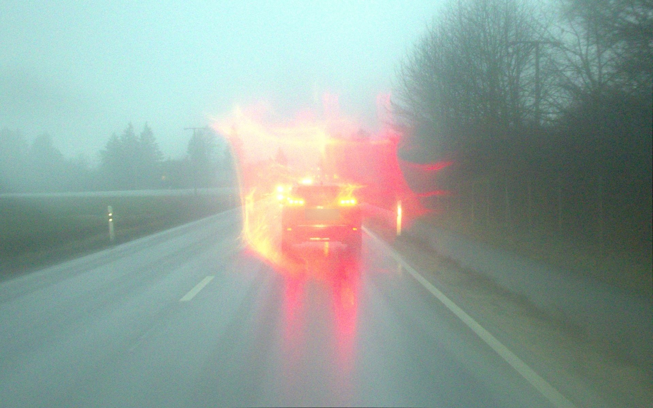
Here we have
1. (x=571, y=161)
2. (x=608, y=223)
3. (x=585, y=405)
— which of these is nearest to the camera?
(x=585, y=405)

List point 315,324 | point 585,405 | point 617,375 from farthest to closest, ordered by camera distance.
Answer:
1. point 315,324
2. point 617,375
3. point 585,405

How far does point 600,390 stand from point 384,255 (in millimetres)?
15222

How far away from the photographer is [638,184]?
30466mm

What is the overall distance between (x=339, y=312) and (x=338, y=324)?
0.82ft

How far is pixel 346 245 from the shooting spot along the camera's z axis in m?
24.5

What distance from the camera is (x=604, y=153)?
3230 centimetres

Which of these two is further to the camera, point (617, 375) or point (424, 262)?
point (424, 262)

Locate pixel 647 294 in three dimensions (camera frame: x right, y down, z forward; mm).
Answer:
(5245, 1519, 18899)

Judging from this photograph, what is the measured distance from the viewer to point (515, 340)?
38.2ft

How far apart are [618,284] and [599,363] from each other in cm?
1011

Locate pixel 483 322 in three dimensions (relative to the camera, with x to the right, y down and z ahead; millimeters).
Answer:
(1726, 1328, 12652)

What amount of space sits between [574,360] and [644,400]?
156 centimetres

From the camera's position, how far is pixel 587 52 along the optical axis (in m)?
19.8

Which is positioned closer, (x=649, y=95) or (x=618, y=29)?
(x=649, y=95)

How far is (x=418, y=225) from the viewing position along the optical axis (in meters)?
34.7

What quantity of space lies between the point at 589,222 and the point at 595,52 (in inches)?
526

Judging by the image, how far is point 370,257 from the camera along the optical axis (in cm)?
2444

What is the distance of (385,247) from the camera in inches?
957

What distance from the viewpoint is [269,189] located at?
958 inches

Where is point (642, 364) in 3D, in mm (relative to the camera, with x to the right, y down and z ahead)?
(2931, 1505, 10730)

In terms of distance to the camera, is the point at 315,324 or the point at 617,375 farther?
the point at 315,324

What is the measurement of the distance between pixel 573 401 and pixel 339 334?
16234 millimetres
